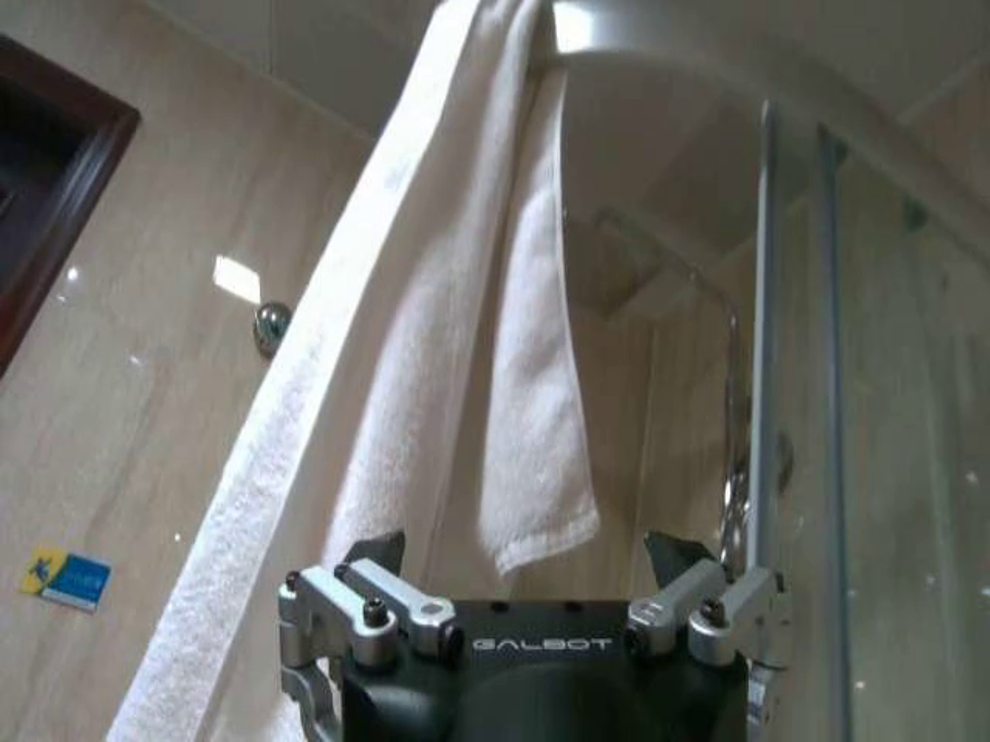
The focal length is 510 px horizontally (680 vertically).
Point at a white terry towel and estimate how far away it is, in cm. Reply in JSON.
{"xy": [427, 343], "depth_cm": 44.1}
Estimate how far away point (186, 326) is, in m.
1.042
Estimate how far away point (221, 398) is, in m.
1.035
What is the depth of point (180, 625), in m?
0.328
